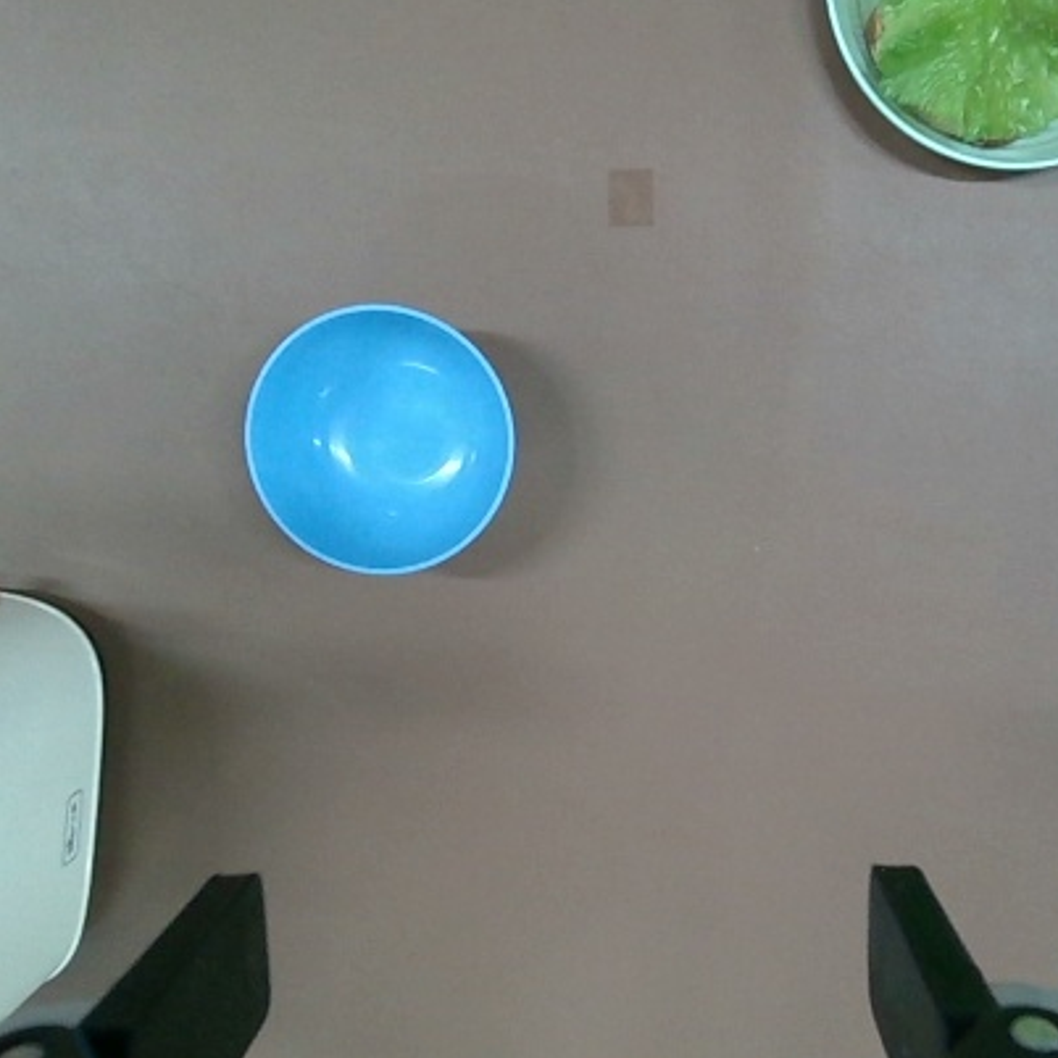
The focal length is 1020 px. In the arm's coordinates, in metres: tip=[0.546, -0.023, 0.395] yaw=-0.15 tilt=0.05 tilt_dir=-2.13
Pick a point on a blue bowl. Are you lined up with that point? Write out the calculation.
Blue bowl: at (380, 440)
Spot straight below the gripper: (634, 516)
Gap right in the picture ≈ -0.137 m
Gap up in the picture ≈ 0.045 m
Picture right, in the arm's axes = (cos(yaw), sin(yaw)) = (cos(-0.15), sin(-0.15)) = (0.989, -0.149)
Picture up, in the arm's axes = (-sin(yaw), cos(yaw)) = (0.149, 0.989)
Move = gap right × picture right + gap up × picture up = -0.137 × (0.989, -0.149) + 0.045 × (0.149, 0.989) = (-0.129, 0.065) m
New position = tip + move = (0.546, -0.023) + (-0.129, 0.065) = (0.417, 0.042) m
Length of the move = √((-0.129)² + 0.065²) = 0.144 m
Lined up (within 0.02 m)? 0.144 ≥ 0.02, so no
